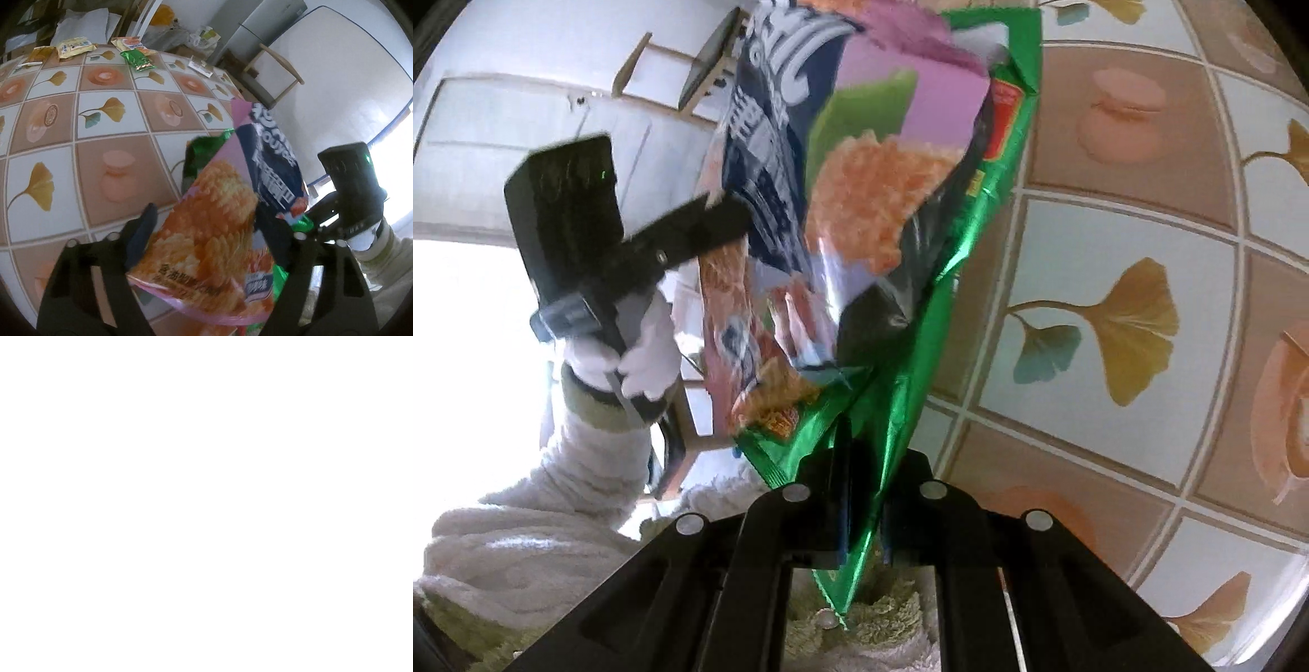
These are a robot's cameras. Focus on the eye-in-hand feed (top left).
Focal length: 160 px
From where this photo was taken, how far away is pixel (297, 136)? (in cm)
126.6 centimeters
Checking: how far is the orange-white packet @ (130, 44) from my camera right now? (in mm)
266 millimeters
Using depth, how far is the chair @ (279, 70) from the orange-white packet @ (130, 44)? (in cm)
157.0 centimeters
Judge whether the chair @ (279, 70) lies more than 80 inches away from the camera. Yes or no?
no
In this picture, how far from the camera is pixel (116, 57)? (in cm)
24.6 centimeters
